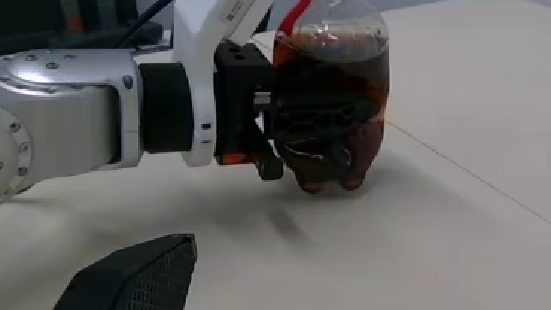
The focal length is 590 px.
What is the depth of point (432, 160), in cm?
43.0
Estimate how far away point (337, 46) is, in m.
0.33
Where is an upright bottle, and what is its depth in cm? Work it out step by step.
Location: (329, 79)
Opposite edges: (273, 64), (389, 64)
Apparent span = 389 − 273 = 116 px
Real span ≈ 7.0 cm
Depth = focal length × real span ÷ apparent span = 590 × 7.0 ÷ 116 = 35.6 cm
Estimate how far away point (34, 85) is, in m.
0.28
